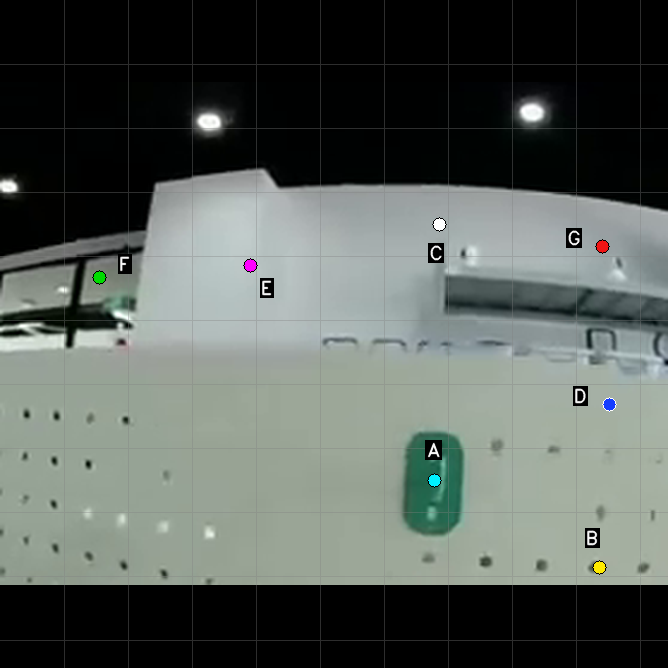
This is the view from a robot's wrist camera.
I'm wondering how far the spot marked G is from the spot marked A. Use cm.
286 cm
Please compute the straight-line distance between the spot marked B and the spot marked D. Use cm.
7 cm
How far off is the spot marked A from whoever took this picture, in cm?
21 cm
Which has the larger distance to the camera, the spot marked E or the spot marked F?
The spot marked F
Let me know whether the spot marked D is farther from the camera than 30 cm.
No
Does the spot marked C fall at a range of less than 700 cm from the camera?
Yes
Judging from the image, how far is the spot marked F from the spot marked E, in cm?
171 cm
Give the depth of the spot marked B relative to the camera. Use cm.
19 cm
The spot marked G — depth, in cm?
259 cm
